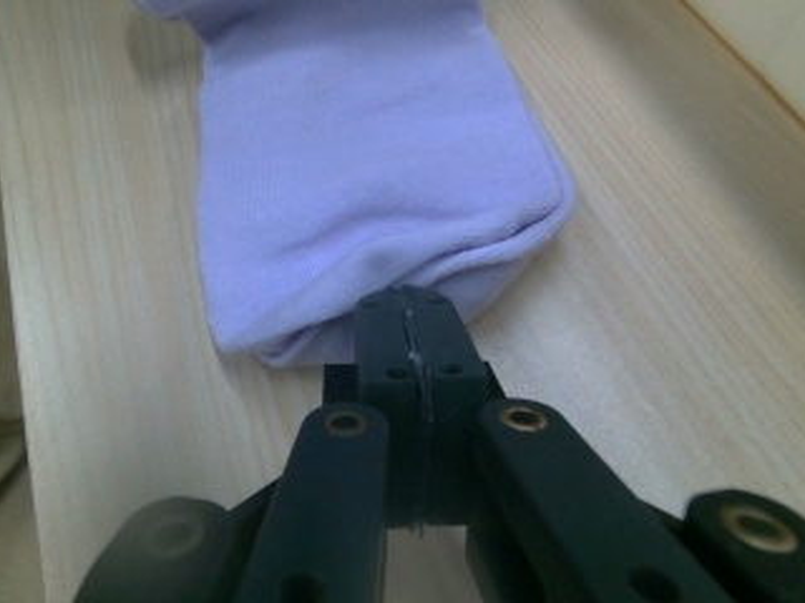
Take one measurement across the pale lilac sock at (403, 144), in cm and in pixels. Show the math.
Real span ≈ 8.4 cm
Opposite edges: (199, 190), (533, 116)
Span in the image = √((533 − 199)² + (190 − 116)²) = 342 px
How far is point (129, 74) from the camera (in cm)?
17.0
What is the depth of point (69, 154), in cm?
15.8
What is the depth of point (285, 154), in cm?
13.9
